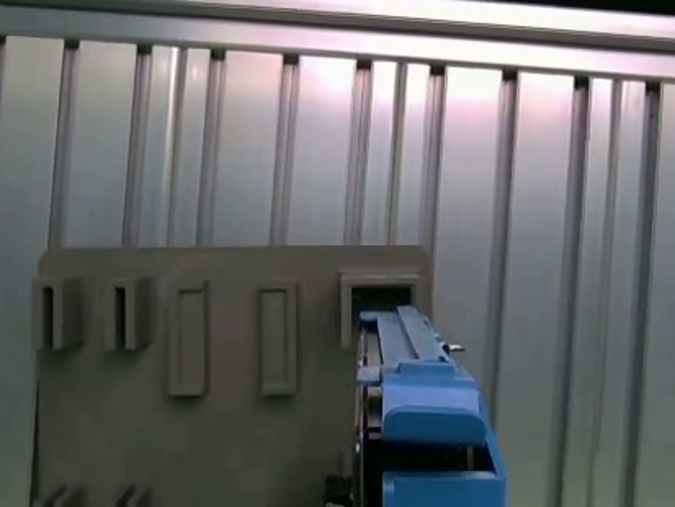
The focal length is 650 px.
Prompt: Ignore everything else; how wide is the slotted holder? No need to be exact.
Response: Around 0.02m

Prompt: What's the overall length of the slotted holder? No need to be exact.
Response: Around 0.06m

